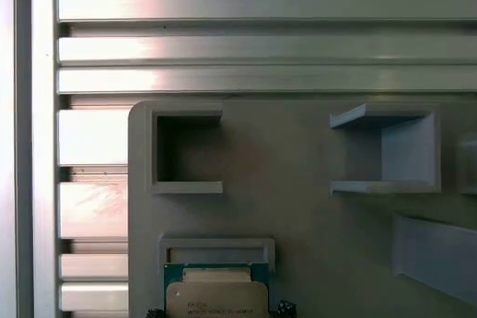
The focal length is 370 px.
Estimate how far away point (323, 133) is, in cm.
19.4
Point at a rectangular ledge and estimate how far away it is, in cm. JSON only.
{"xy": [446, 256], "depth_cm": 15.6}
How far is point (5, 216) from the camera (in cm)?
20.1
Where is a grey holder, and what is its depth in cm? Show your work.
Pixel: (392, 155)
Edges: (346, 148), (439, 148)
Size in the image = 439 − 346 = 93 px
Physical size ≈ 4.6 cm
Distance = focal length × physical size / size in the image = 370 × 4.6 / 93 = 18.3 cm
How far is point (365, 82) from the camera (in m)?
0.20
